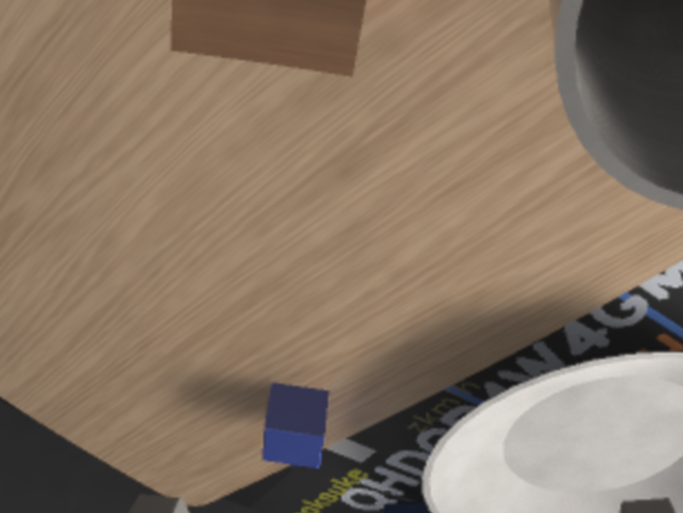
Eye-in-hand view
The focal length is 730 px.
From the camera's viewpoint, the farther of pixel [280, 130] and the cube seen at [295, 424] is the cube seen at [295, 424].
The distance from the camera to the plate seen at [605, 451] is 29.5 centimeters.
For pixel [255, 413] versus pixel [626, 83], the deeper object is pixel [255, 413].
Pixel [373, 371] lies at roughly 27.3 centimeters from the camera.
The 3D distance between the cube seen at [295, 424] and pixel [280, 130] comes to 11.6 centimeters.
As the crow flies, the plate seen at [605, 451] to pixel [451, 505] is 7.2 centimeters.
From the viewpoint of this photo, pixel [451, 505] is 30.1 centimeters away.
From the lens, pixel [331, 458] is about 31.6 centimeters away.
